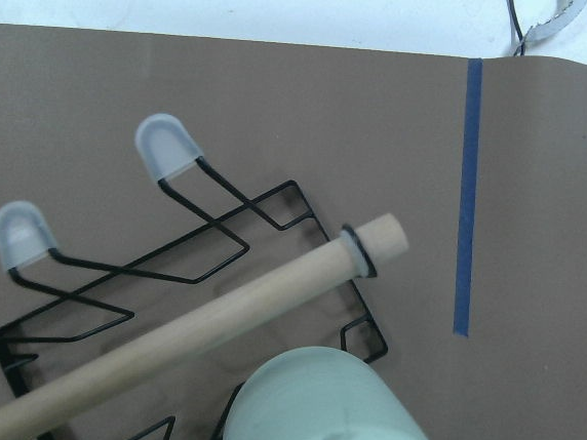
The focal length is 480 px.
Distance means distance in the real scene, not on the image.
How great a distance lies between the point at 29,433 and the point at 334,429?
95 mm

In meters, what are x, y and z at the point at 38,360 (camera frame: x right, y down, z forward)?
(-0.172, 0.095, 0.323)

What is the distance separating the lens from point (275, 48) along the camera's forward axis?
13.71 inches

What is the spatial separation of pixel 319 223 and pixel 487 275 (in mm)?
120

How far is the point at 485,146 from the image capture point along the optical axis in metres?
0.333

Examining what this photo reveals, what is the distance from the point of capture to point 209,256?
0.330 metres

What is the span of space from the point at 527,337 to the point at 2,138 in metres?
0.393

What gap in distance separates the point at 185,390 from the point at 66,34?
269mm

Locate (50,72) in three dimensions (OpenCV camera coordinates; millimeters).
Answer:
(-176, -107, 352)

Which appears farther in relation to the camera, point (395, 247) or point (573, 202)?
point (573, 202)

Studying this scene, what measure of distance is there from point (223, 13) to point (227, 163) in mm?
184

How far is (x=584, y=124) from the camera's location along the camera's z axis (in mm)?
332

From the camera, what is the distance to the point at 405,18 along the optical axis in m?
0.434

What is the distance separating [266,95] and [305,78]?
1.20 inches

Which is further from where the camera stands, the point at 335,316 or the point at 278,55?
the point at 278,55

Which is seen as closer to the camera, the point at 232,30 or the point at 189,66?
the point at 189,66

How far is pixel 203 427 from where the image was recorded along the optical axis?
31.5 centimetres

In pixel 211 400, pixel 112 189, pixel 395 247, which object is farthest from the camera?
pixel 112 189

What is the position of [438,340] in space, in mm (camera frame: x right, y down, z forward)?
(98, 81, 318)

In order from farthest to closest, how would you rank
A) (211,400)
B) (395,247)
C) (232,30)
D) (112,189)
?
1. (232,30)
2. (112,189)
3. (211,400)
4. (395,247)

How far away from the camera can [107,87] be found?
349 mm

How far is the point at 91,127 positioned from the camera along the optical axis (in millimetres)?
346

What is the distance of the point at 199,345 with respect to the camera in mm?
146
